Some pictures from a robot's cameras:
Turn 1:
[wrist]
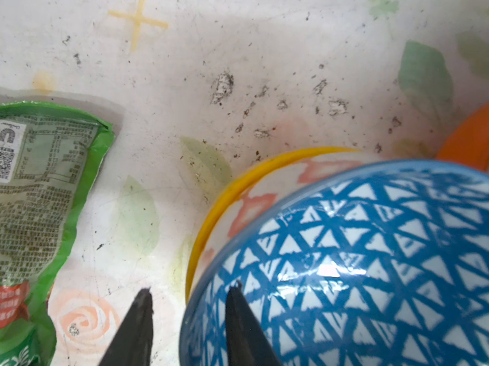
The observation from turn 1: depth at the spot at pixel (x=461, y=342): 13.8 cm
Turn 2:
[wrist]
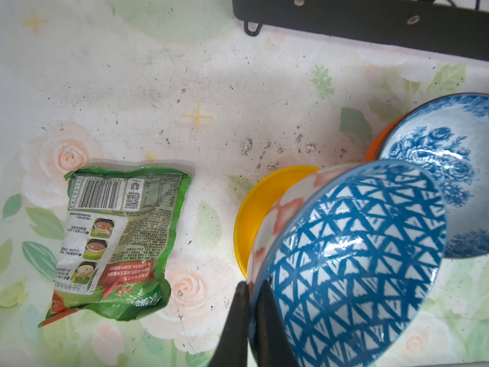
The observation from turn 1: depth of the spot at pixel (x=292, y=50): 16.1 cm
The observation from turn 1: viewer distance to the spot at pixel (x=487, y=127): 14.0 cm
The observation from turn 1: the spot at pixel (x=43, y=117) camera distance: 12.7 cm
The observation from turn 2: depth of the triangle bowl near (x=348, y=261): 14.3 cm
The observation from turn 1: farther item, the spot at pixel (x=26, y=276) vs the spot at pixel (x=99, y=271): the spot at pixel (x=99, y=271)
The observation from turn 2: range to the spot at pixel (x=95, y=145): 22.3 cm
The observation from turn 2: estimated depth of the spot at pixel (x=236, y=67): 21.7 cm
